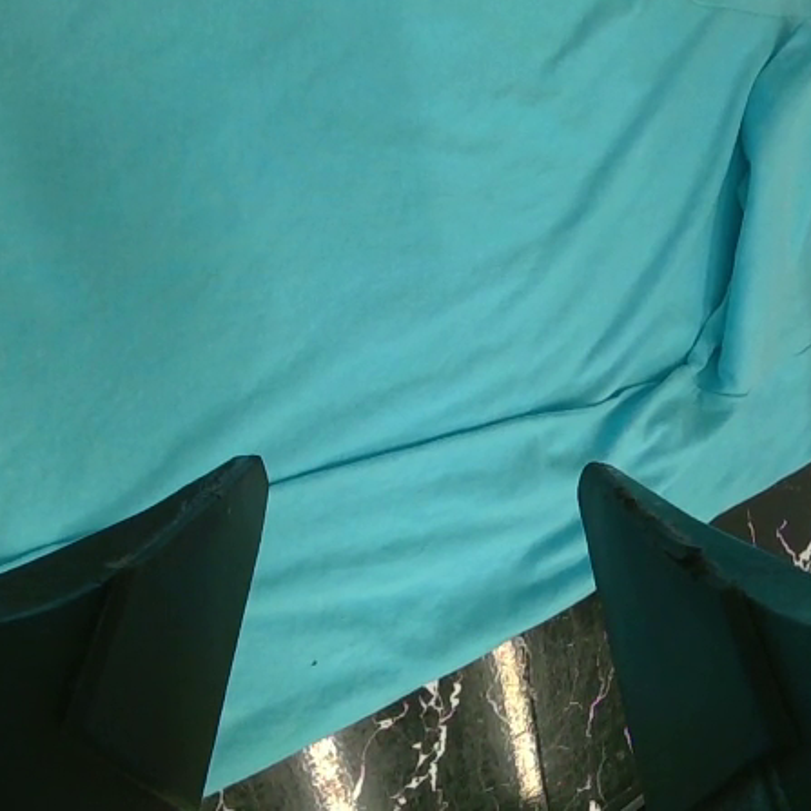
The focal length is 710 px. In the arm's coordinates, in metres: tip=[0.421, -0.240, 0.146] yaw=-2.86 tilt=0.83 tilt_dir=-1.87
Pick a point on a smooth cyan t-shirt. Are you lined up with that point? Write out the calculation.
Smooth cyan t-shirt: at (430, 225)
Spot straight below the gripper: (242, 373)
Offset right in the picture ≈ 0.077 m
Offset up in the picture ≈ 0.054 m
Picture right, in the arm's axes = (cos(yaw), sin(yaw)) = (cos(-2.86), sin(-2.86)) = (-0.961, -0.278)
Picture up, in the arm's axes = (-sin(yaw), cos(yaw)) = (0.278, -0.961)
Move = offset right × picture right + offset up × picture up = 0.077 × (-0.961, -0.278) + 0.054 × (0.278, -0.961) = (-0.059, -0.073) m
Goal = tip + move = (0.421, -0.240) + (-0.059, -0.073) = (0.362, -0.313) m
Distance to move = √((-0.059)² + (-0.073)²) = 0.094 m
Lined up (within 0.02 m)? 0.094 ≥ 0.02, so no
